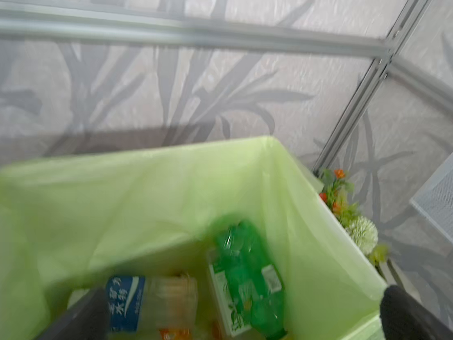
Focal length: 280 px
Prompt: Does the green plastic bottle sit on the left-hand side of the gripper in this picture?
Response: no

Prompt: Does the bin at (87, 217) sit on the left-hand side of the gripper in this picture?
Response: yes

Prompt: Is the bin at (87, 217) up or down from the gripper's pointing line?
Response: down

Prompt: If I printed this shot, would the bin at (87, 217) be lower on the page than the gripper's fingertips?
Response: no

